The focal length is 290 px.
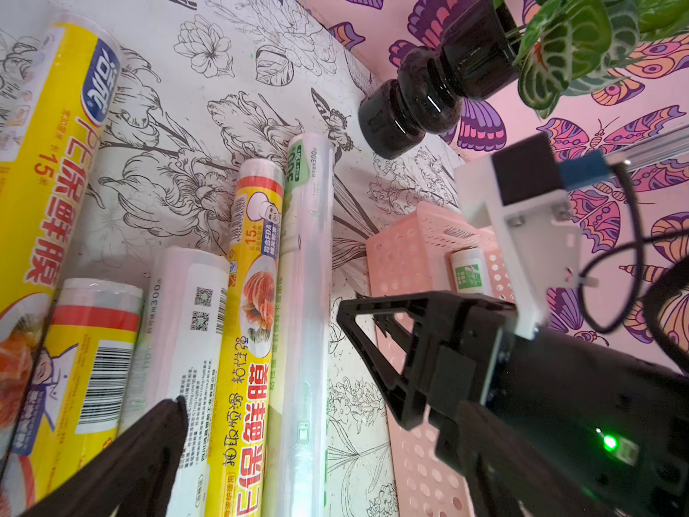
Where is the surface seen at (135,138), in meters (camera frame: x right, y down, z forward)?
(-0.157, -0.084, 0.204)

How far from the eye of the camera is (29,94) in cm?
14.3

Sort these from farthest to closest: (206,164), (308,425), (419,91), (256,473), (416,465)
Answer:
(419,91)
(416,465)
(206,164)
(308,425)
(256,473)

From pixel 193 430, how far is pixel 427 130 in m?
0.373

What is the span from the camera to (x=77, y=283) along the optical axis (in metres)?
0.142

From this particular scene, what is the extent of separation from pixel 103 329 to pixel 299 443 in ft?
0.439

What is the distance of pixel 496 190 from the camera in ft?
0.433

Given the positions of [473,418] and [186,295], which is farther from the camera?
[186,295]

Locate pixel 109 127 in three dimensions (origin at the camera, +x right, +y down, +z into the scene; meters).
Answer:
(-0.170, -0.089, 0.194)

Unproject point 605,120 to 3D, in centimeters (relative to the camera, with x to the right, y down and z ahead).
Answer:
(47.8, -23.9, 57.0)

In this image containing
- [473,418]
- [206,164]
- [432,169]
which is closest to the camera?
[473,418]

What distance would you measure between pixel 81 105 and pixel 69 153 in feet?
0.098

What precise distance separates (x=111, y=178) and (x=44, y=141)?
0.163ft

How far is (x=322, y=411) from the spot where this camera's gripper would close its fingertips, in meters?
0.124

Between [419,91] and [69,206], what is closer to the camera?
[69,206]

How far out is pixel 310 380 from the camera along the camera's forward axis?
20.7cm

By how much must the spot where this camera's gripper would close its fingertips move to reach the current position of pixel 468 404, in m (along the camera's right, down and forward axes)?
(0.049, -0.003, 0.006)

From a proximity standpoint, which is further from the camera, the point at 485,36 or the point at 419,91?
the point at 419,91

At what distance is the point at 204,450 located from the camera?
158 millimetres

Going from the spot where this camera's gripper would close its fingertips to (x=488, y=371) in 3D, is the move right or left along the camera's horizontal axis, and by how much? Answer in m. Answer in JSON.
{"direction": "right", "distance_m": 0.071}

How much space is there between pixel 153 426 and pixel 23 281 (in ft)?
0.384

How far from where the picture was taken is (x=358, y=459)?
27.3 centimetres

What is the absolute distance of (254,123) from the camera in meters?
0.281

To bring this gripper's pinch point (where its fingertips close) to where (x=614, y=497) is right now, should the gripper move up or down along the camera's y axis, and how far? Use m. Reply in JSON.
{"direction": "down", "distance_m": 0.029}

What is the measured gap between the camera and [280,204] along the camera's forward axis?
9.29 inches

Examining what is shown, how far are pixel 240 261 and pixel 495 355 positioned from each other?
16.4 centimetres

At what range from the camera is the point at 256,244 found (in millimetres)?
212
